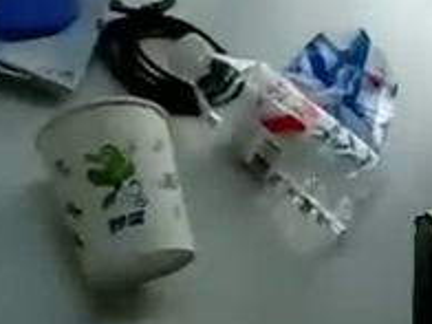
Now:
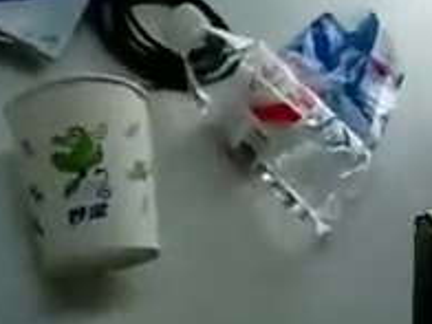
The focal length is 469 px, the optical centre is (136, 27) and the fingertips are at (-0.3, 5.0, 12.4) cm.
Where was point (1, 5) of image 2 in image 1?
[15, 45]
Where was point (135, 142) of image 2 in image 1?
[162, 156]
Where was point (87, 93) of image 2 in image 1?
[113, 114]
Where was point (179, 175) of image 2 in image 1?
[200, 190]
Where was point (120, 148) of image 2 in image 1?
[149, 162]
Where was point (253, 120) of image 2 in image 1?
[265, 133]
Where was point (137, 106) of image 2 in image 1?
[160, 125]
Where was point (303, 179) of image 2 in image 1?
[316, 184]
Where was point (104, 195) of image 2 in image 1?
[140, 203]
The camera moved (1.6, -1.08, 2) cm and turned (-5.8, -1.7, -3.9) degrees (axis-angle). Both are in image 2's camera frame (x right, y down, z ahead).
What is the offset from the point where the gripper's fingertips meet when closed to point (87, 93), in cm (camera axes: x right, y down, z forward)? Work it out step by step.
Match in image 1: (113, 114)
Lens distortion: small
Corrected for the turn = (113, 114) rotated by (5.8, 1.7, 3.9) degrees = (123, 64)
Parallax in x = 123 - 87 = 36 px
Pixels from centre = 123 - 136 = -13 px
Depth = (focal length * move right - pixels from centre * move ahead) / parallax = (469 * 1.6 - (-13) * 2) / 36 = (750.4 - (-26)) / 36 = 776.4 / 36 = 21.6 cm
Right of the camera = (x - centre x) * depth / focal length = (87 - 136) * 21.6 / 469 = -2.3 cm
Down from the camera = (y - centre y) * depth / focal length = (93 - 27) * 21.6 / 469 = 3.0 cm
From the fingertips = (right, down, depth) - fingertips = (-2.3, 3.0, 21.6) - (-0.3, 5.0, 12.4) = (-2.0, -2.0, 9.2) cm
If I closed now, would that point be between the fingertips? no
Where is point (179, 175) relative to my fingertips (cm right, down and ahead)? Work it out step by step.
Match in image 1: (200, 190)
Lens distortion: too large to triangulate
Depth by eye ≈ 26.9 cm
Right of the camera ≈ 2.5 cm
Down from the camera ≈ 8.8 cm
From the fingertips = (right, down, depth) - fingertips = (2.5, 8.8, 26.9) - (-0.3, 5.0, 12.4) = (2.8, 3.8, 14.5) cm
If I closed now, would that point be between the fingertips? no
